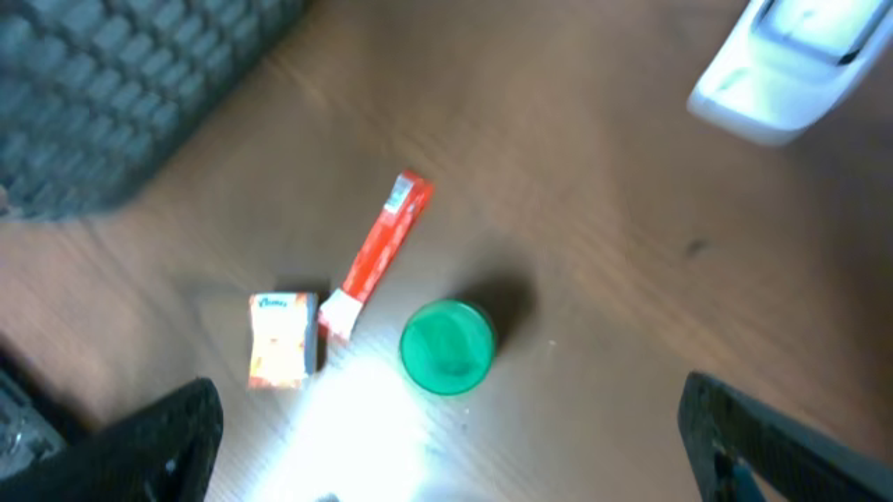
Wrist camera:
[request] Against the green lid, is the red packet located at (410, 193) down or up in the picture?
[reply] Up.
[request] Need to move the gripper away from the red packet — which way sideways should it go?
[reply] Right.
